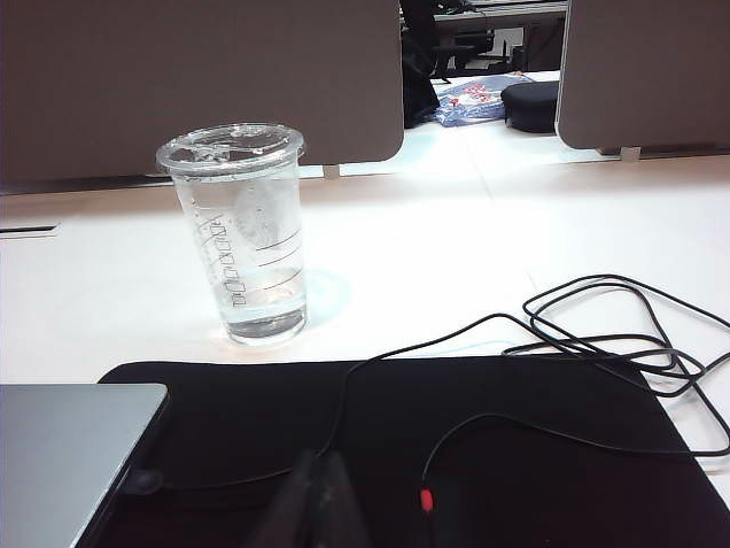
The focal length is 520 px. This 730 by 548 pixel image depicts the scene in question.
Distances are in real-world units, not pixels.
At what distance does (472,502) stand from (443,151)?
64.3cm

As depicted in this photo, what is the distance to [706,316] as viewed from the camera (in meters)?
0.393

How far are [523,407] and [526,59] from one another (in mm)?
3192

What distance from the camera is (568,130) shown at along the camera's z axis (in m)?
0.693

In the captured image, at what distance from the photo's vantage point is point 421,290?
1.495 ft

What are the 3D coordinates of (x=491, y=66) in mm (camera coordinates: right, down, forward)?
(795, -1302, 3266)

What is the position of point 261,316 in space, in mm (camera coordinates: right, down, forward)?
(-77, 31, 387)

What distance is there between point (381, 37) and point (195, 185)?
0.406m

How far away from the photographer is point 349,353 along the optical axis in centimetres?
38.4

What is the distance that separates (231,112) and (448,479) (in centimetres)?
56.1

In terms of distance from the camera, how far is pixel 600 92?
663 millimetres

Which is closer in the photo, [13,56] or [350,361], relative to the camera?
[350,361]

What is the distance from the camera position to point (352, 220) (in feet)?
1.985

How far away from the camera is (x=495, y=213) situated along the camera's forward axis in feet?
1.948

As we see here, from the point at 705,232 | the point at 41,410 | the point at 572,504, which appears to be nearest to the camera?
the point at 572,504

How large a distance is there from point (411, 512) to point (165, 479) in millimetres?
130

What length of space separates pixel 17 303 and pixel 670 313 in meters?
0.558

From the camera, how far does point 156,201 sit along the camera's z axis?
0.701m

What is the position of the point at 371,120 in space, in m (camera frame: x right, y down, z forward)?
(0.008, -0.203, 0.689)

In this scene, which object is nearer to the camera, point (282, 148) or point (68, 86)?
point (282, 148)

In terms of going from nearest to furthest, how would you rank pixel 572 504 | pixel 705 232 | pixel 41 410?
pixel 572 504 → pixel 41 410 → pixel 705 232

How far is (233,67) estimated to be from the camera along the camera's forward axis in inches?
25.59

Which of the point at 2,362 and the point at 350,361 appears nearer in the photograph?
the point at 350,361
